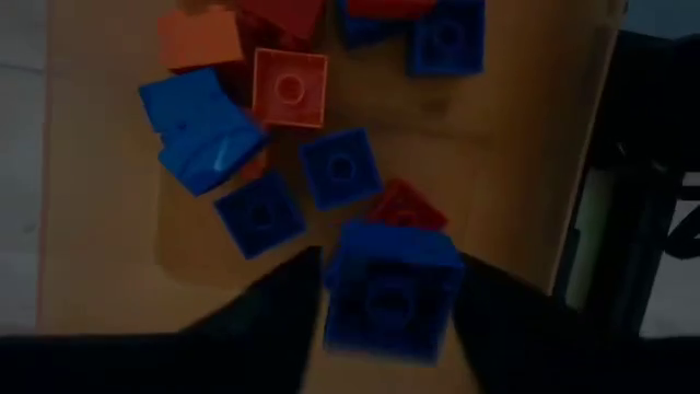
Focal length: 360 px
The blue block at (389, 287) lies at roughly 9.5 centimeters from the camera.
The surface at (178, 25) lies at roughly 14.3 centimeters from the camera.
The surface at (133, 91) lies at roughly 17.3 centimeters from the camera.
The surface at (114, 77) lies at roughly 17.1 centimeters from the camera.
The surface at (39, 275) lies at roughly 18.5 centimeters from the camera.
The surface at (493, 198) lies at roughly 19.6 centimeters from the camera.
